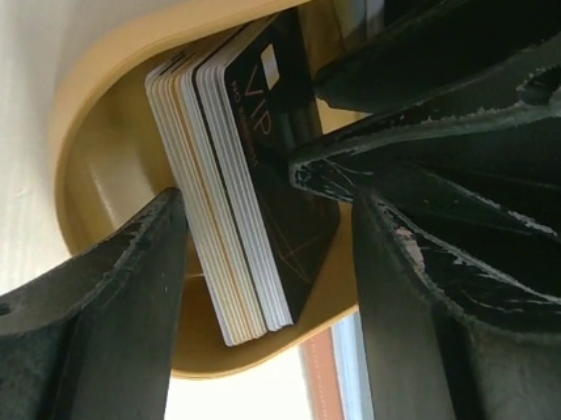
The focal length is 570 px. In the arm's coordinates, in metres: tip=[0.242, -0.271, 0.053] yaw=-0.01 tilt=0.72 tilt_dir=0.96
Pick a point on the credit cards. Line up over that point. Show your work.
Credit cards: at (230, 179)
Spot straight below the gripper: (211, 150)
Gap right in the image ~ -0.011 m, after correcting for the viewing angle (in raw pixels, the point is right of the landing spot)
Gap up in the image ~ 0.009 m, after correcting for the viewing angle (in raw pixels, the point is below the landing spot)
Image right, in the arm's axes = (cos(yaw), sin(yaw)) = (cos(-0.01), sin(-0.01)) = (1.000, -0.010)
Image up, in the arm's axes = (-sin(yaw), cos(yaw)) = (0.010, 1.000)
Move = gap right * image right + gap up * image up = -0.011 * (1.000, -0.010) + 0.009 * (0.010, 1.000) = (-0.011, 0.009) m
Goal = tip + move = (0.242, -0.271) + (-0.011, 0.009) = (0.231, -0.262) m
Distance to move = sqrt((-0.011)**2 + 0.009**2) = 0.014 m
Already lined up (within 0.02 m)? 0.014 < 0.02, so yes
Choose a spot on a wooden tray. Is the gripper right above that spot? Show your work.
Wooden tray: at (92, 75)
Spot straight below the gripper: (211, 150)
Gap right in the image ~ -0.038 m
Gap up in the image ~ 0.035 m
Image right, in the arm's axes = (cos(yaw), sin(yaw)) = (cos(-0.01), sin(-0.01)) = (1.000, -0.010)
Image up, in the arm's axes = (-sin(yaw), cos(yaw)) = (0.010, 1.000)
Move = gap right * image right + gap up * image up = -0.038 * (1.000, -0.010) + 0.035 * (0.010, 1.000) = (-0.038, 0.035) m
Goal = tip + move = (0.242, -0.271) + (-0.038, 0.035) = (0.204, -0.236) m
Distance to move = sqrt((-0.038)**2 + 0.035**2) = 0.052 m
Lined up (within 0.02 m)? 0.052 >= 0.02, so no
